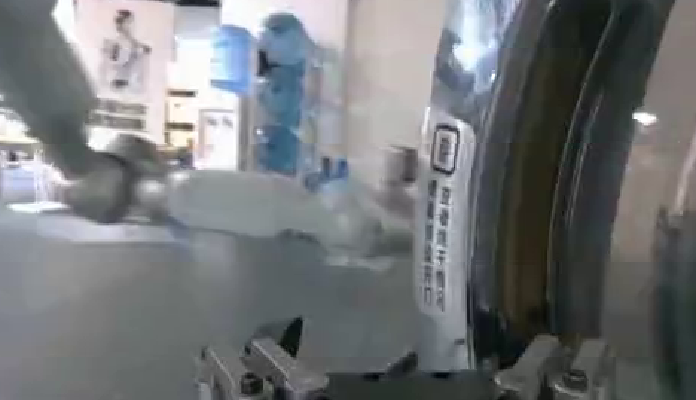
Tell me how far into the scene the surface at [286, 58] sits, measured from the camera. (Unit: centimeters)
311.9 cm
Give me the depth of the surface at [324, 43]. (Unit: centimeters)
347.9 cm
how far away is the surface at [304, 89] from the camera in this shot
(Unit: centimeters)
317.7 cm
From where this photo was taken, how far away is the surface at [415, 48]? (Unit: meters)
3.343 m
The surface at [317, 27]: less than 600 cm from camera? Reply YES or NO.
YES
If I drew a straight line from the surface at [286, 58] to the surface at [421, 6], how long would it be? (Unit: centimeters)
99.1 cm
